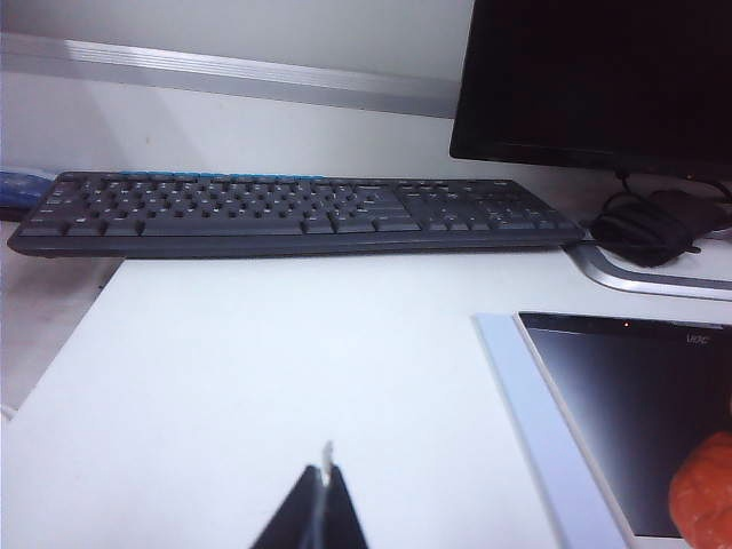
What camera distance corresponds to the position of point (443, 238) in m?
0.42

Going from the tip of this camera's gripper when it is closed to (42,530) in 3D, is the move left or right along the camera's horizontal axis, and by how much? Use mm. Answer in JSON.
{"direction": "left", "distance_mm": 114}

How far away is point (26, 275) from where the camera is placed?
16.94 inches

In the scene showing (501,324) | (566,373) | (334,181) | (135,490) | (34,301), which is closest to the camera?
(135,490)

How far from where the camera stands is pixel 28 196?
0.51 m

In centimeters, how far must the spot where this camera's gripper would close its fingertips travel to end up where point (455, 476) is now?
15.6

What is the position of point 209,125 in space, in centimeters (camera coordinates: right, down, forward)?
(-17.5, -15.9, 55.0)

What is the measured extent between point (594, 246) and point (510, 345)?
0.621 feet

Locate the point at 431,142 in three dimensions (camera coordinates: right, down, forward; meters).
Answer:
(0.061, -0.146, 0.567)

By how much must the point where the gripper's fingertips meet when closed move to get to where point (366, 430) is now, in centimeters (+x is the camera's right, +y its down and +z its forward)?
(0.5, 3.8, 15.8)

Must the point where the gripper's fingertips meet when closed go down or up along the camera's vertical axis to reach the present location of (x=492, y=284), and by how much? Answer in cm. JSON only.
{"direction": "up", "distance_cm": 3.2}

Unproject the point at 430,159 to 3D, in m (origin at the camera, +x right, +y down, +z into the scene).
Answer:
(0.061, -0.129, 0.574)

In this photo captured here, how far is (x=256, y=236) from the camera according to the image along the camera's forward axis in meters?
0.38

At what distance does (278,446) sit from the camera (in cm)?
23.9

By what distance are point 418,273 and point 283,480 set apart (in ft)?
0.69

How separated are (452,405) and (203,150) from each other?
42.0cm

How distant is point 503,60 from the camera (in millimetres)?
372

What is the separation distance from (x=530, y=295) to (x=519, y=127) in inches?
5.04

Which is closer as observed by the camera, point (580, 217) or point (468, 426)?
point (468, 426)

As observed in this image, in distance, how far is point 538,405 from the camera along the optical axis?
280 mm

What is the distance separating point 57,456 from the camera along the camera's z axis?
0.724 feet

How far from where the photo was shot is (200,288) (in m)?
0.35

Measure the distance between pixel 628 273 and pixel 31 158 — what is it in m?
0.60

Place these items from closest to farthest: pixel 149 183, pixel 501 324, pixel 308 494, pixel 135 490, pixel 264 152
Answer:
pixel 308 494
pixel 135 490
pixel 501 324
pixel 149 183
pixel 264 152

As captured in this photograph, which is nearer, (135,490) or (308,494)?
(308,494)

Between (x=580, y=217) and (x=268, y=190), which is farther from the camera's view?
(x=580, y=217)

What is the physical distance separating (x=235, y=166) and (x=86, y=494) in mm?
422
